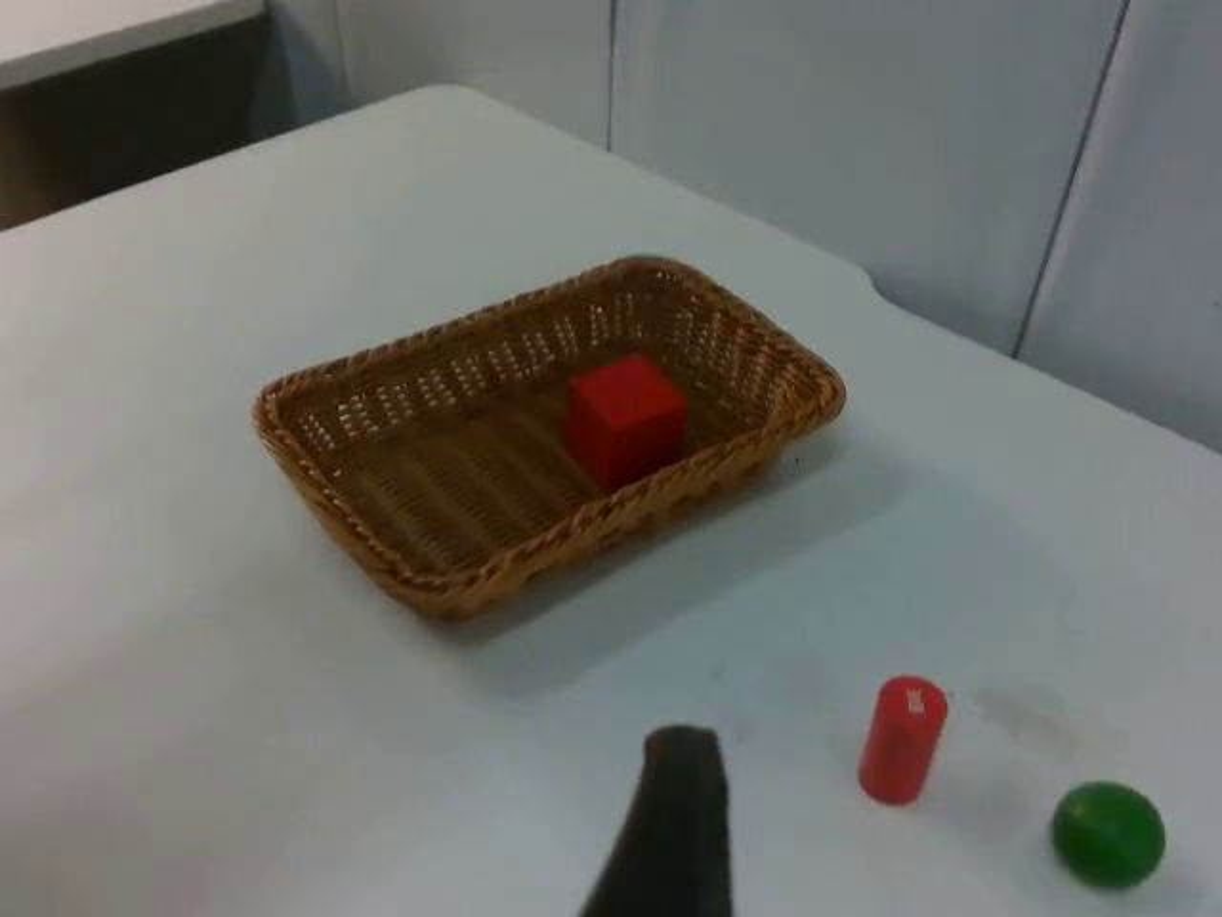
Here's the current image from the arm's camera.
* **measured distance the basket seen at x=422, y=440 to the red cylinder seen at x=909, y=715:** 335 millimetres
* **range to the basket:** 693 millimetres
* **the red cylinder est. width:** 27 millimetres
